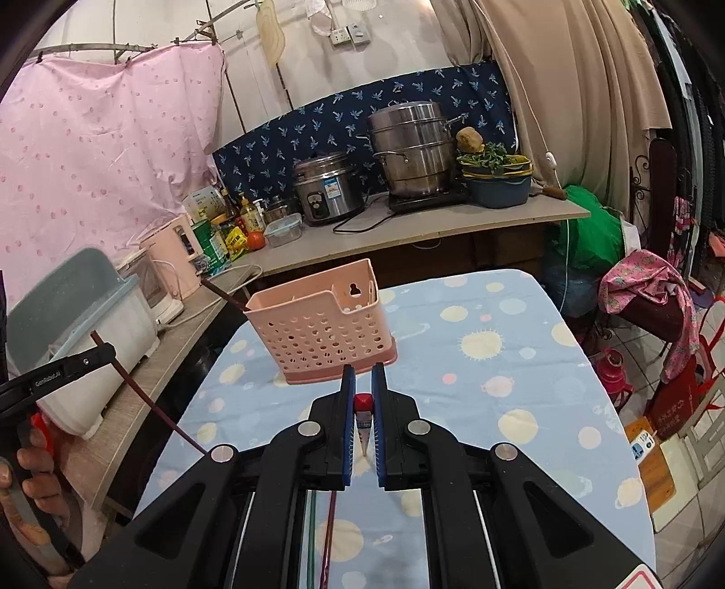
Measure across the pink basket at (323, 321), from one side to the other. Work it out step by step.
Real span ≈ 16.0 cm
Edges: (304, 277), (335, 378)
Span in the image = √((335 − 304)² + (378 − 277)²) = 106 px
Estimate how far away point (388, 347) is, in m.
0.407
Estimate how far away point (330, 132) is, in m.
1.089
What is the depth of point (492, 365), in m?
0.348
